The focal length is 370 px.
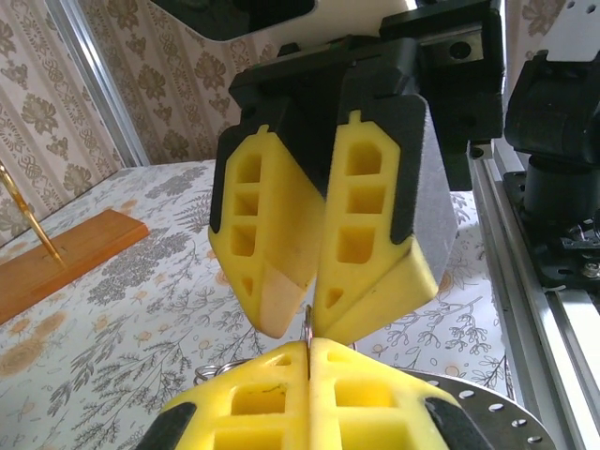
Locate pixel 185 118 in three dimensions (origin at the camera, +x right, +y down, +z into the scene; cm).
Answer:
(-25.1, -22.7, 77.4)

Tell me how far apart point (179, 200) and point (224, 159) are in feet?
1.67

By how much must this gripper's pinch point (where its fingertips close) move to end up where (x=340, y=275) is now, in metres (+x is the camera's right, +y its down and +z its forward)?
(0.008, -0.021, 0.003)

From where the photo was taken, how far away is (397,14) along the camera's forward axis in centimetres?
11.4

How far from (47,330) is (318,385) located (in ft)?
1.38

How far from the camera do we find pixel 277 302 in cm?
11.6

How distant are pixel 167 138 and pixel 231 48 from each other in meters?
0.26

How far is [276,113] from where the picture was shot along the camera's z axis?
12.2cm

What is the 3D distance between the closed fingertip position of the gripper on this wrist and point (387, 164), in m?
0.05

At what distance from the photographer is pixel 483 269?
1.078ft

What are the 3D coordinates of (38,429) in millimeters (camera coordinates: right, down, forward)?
(-203, 157, 278)

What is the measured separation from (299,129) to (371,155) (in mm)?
36

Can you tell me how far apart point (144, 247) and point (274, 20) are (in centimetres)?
44.2

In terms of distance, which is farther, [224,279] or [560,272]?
[224,279]

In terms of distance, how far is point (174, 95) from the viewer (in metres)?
0.75

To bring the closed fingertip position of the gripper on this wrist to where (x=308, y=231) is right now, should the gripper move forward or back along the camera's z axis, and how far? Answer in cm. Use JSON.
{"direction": "forward", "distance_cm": 3.9}

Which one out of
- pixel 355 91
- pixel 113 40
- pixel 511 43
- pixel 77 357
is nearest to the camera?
pixel 355 91

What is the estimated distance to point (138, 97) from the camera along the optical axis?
777mm

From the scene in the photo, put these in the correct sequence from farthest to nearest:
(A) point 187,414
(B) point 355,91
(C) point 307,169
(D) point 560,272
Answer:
1. (D) point 560,272
2. (C) point 307,169
3. (B) point 355,91
4. (A) point 187,414

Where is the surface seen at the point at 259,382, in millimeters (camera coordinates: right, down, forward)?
(-9, 31, 71)

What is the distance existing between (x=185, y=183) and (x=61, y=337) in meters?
0.35

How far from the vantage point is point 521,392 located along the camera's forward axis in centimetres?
23.3

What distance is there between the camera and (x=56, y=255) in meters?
0.48

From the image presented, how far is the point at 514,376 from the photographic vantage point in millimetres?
243

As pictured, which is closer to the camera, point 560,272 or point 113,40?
point 560,272

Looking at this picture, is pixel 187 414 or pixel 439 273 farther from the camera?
pixel 439 273

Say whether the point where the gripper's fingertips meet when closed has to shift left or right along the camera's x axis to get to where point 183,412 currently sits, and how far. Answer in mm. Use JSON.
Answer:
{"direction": "left", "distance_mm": 22}
